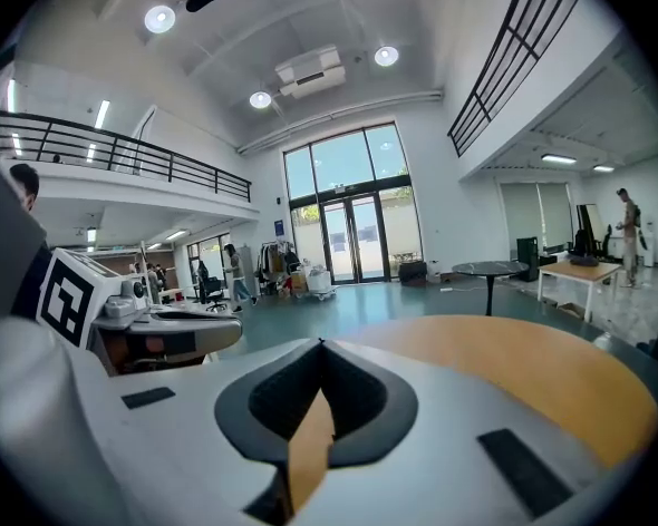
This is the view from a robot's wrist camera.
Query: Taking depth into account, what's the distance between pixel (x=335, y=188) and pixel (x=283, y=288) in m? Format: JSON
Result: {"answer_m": 2.90}
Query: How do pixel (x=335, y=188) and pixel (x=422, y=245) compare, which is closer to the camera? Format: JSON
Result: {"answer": "pixel (x=422, y=245)"}
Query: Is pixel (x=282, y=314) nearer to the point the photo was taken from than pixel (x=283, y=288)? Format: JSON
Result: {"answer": true}
